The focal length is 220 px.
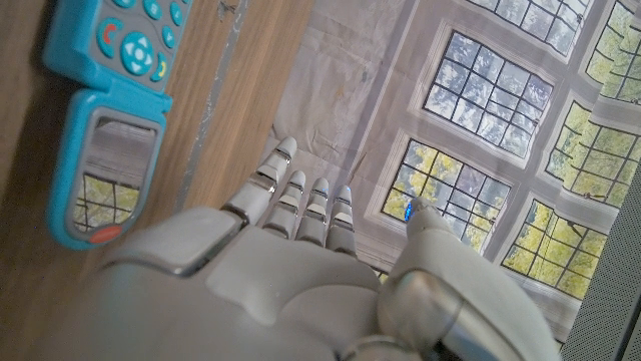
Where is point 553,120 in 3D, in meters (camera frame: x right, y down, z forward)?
(0.549, -0.149, 0.532)

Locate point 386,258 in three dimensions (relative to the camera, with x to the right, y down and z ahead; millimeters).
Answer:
(146, 153, 525)

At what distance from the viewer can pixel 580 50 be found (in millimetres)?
525

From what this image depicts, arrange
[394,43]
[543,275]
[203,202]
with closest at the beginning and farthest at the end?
1. [203,202]
2. [394,43]
3. [543,275]

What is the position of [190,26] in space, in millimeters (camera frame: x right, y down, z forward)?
(-102, -114, 169)

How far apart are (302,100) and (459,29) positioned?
0.376m

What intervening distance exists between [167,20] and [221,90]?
0.121 meters

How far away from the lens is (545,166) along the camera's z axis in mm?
540

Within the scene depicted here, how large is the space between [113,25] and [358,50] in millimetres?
479

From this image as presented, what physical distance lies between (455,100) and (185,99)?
530mm

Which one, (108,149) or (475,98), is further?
(475,98)

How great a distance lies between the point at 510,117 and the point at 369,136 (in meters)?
0.335

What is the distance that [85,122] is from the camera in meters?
0.095

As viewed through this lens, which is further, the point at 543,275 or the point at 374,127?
the point at 543,275

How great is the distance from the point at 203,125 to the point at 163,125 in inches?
3.92

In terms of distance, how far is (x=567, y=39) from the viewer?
0.517 m

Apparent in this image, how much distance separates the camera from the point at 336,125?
19.69 inches

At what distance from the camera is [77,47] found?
0.091 m

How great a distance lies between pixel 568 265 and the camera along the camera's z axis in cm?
59.8

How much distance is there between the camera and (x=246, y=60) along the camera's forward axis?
0.904 feet

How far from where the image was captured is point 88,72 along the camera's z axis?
93 mm

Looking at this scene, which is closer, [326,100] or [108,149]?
[108,149]

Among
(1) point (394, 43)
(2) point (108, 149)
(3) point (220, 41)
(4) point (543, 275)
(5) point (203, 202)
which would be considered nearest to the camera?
(2) point (108, 149)
